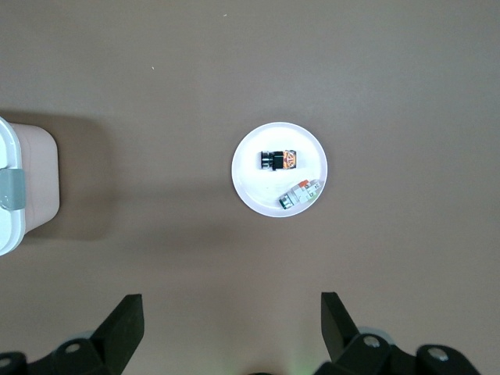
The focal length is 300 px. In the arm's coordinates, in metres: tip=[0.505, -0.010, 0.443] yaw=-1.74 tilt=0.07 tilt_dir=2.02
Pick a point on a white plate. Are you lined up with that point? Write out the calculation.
White plate: pixel (259, 187)
Where the gripper would land: (257, 183)
Offset right in the picture ≈ 0.004 m
Offset up in the picture ≈ -0.007 m
Picture right, in the arm's axes = (cos(yaw), sin(yaw)) = (cos(-1.74), sin(-1.74)) = (-0.168, -0.986)
Picture up, in the arm's axes = (-sin(yaw), cos(yaw)) = (0.986, -0.168)
Move = offset right * picture right + offset up * picture up = 0.004 * (-0.168, -0.986) + (-0.007) * (0.986, -0.168) = (-0.008, -0.003) m
Goal = tip + move = (0.505, -0.010) + (-0.008, -0.003) = (0.497, -0.013) m
Length of the move = sqrt((-0.008)^2 + (-0.003)^2) = 0.009 m
Lined up (within 0.02 m)? 0.009 < 0.02, so yes
